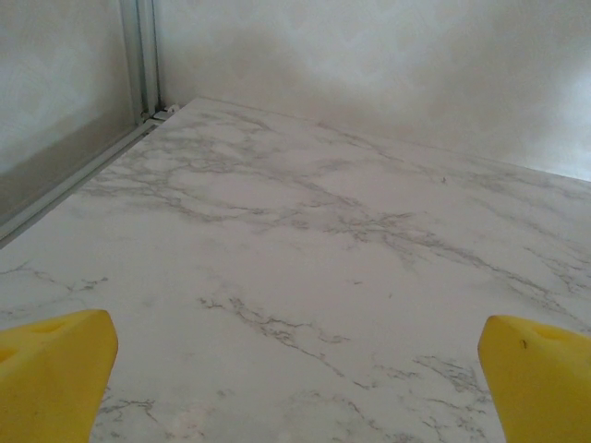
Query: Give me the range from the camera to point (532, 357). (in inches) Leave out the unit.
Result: 3.0
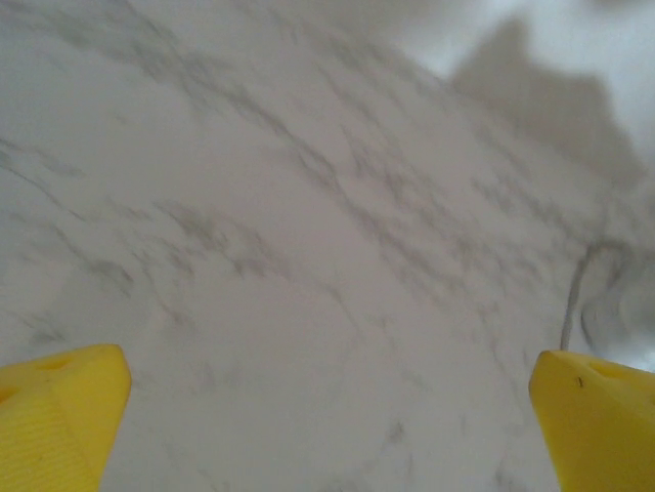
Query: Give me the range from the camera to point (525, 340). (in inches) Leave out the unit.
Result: 13.5
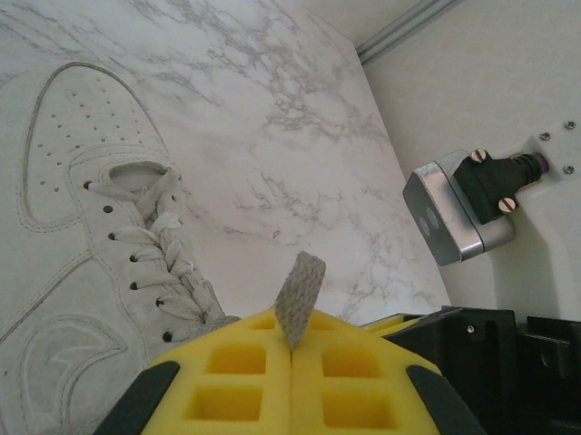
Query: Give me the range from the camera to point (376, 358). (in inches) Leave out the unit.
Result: 2.7
